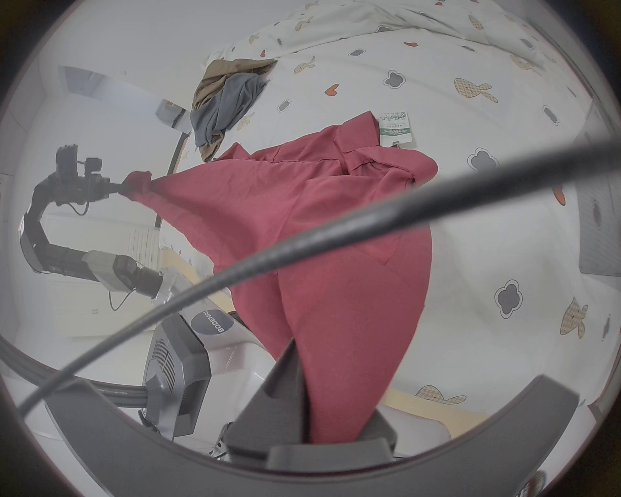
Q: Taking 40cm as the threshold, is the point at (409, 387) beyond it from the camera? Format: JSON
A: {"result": false}
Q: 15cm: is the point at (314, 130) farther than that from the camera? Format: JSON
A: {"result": true}
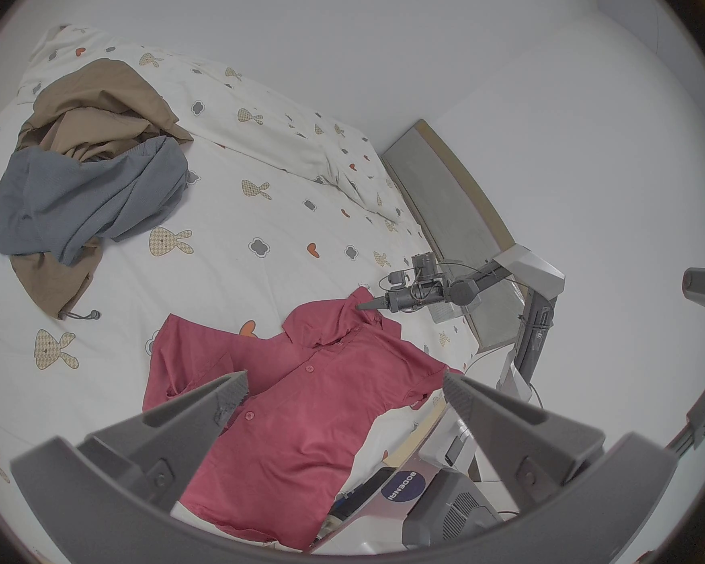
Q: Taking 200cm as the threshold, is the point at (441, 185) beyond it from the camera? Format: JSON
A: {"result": false}
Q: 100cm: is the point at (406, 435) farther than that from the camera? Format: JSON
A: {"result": false}
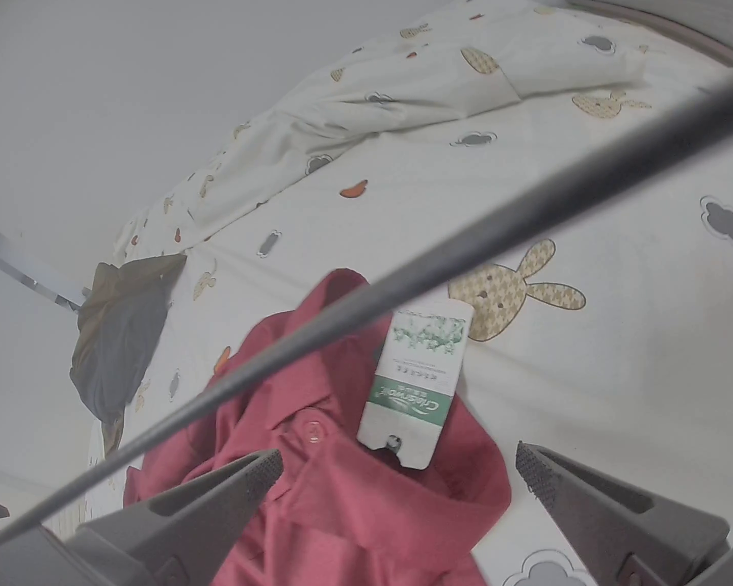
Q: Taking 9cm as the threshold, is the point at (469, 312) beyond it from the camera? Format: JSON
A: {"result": true}
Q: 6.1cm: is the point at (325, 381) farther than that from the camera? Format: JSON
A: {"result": true}
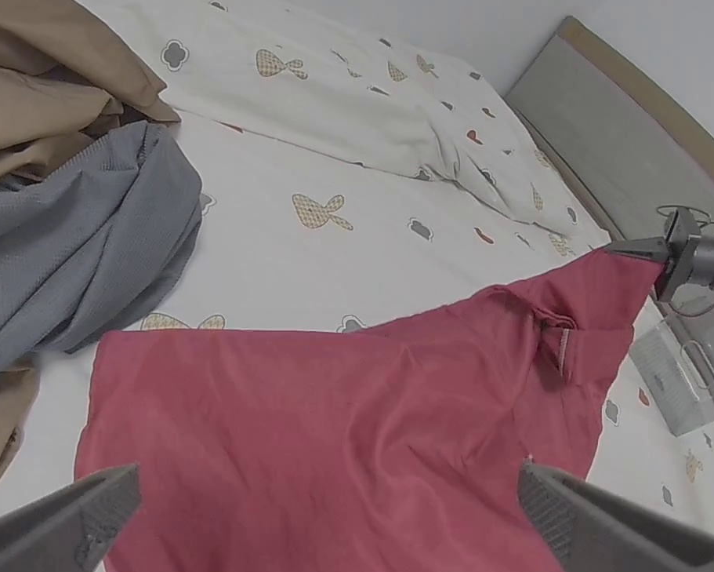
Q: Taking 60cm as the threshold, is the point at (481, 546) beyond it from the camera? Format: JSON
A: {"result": false}
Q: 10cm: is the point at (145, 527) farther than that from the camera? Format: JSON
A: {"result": true}
